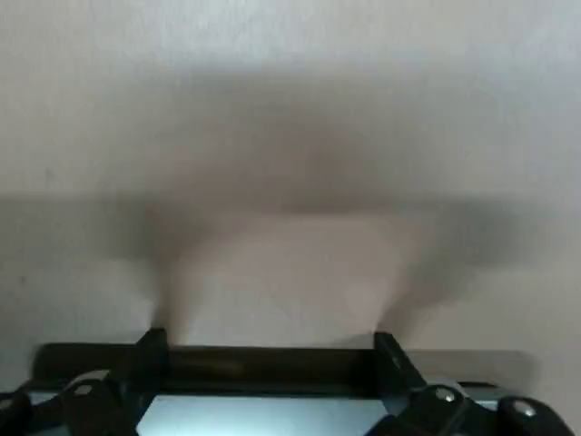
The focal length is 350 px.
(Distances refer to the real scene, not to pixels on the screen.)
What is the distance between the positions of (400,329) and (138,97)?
131 millimetres

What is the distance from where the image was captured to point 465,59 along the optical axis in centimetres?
11.6

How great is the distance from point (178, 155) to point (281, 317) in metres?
0.073

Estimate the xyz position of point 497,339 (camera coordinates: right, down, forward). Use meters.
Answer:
(0.084, 0.047, 0.142)

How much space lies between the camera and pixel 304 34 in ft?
0.378

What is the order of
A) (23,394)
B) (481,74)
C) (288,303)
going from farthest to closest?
1. (288,303)
2. (481,74)
3. (23,394)

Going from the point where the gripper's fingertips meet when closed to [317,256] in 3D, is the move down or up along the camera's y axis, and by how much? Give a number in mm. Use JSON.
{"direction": "up", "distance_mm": 38}

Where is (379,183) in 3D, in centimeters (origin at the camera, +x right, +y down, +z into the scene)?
(3.1, -1.4, 12.4)

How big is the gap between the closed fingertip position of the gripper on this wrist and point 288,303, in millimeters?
25

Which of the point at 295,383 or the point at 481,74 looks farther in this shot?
the point at 295,383

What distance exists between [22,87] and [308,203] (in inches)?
4.24

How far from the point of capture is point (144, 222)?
133mm

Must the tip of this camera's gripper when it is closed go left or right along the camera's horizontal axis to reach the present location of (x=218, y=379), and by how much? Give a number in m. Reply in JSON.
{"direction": "left", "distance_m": 0.022}

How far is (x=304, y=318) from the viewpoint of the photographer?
141 millimetres

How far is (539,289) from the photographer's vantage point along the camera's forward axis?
5.35 inches

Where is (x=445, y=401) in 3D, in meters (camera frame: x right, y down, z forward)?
(0.040, 0.047, 0.091)

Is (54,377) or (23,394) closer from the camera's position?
(23,394)

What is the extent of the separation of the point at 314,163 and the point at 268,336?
0.239ft

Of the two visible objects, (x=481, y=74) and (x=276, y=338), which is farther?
(x=276, y=338)

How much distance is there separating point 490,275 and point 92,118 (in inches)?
6.23

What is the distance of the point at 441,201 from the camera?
12.8cm

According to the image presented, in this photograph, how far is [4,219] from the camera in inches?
5.26

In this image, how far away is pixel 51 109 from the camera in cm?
12.3

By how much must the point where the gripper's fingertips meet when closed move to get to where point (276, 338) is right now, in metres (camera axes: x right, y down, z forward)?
(0.002, -0.003, -0.012)

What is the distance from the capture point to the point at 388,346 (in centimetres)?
12.5

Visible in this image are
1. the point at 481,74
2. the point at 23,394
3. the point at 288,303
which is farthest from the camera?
the point at 288,303
